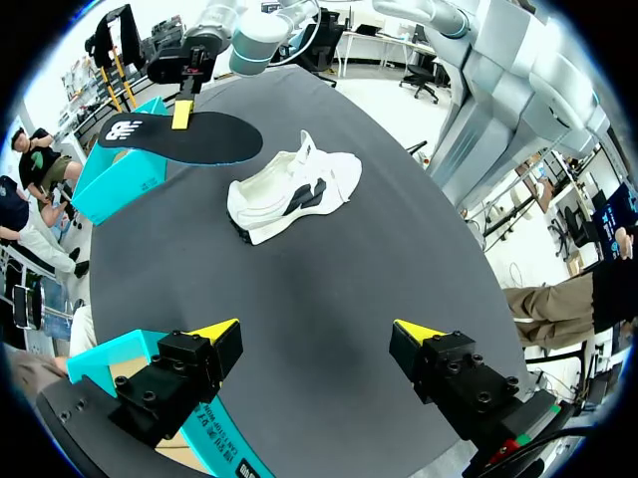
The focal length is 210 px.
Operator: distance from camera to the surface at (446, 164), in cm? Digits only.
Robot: 67.1
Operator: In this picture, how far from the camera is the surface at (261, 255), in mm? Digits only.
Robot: 377
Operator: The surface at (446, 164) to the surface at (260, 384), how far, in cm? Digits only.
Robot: 89.5
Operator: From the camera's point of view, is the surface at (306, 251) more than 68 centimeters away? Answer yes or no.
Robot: no
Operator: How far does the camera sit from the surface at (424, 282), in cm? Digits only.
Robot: 37.4
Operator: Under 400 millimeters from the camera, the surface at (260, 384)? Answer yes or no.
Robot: yes
